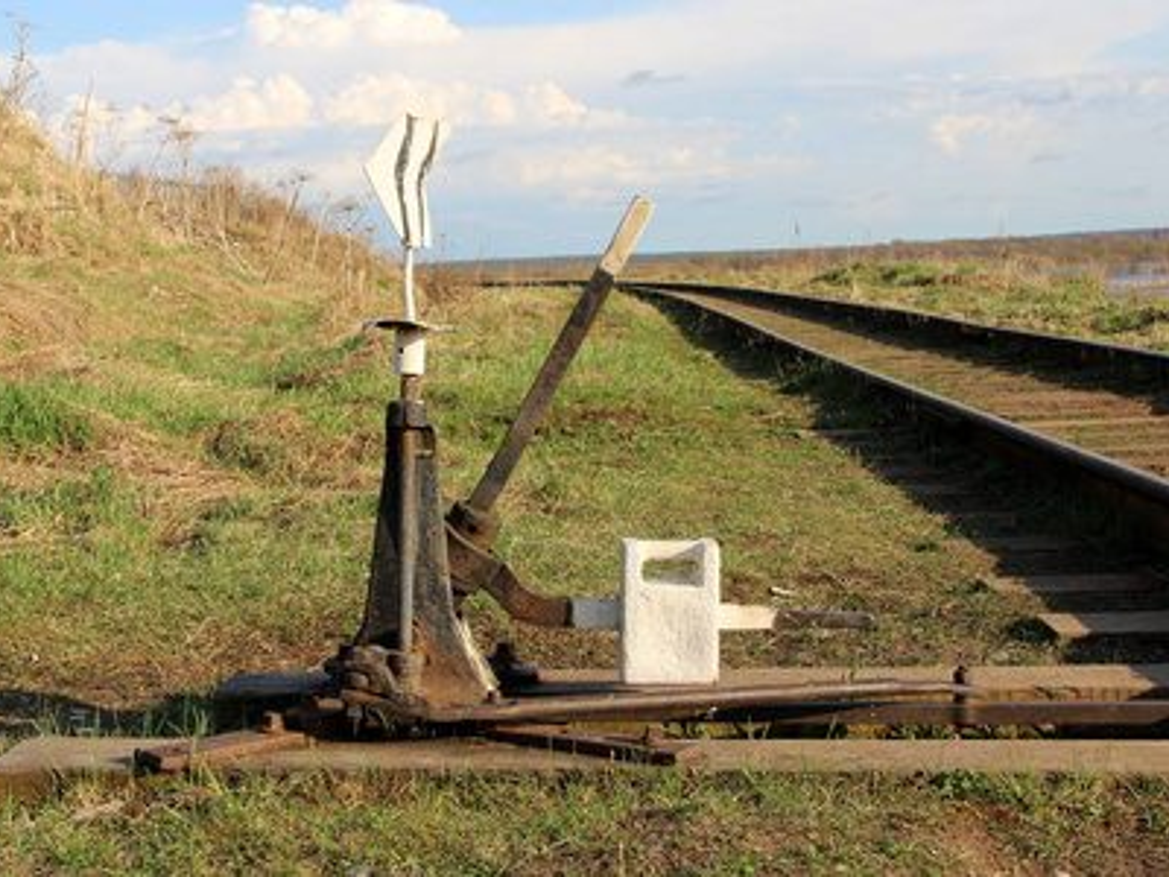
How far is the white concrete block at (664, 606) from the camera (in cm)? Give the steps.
Opposite edges: (670, 539), (670, 685)
Physical size ~ 38.3 cm
Size in pixels = 685 - 539 = 146 px
Focal length ~ 1320 px
Distance from the camera = focal length * physical size / size in pixels = 1320 * 38.3 / 146 = 346.3 cm
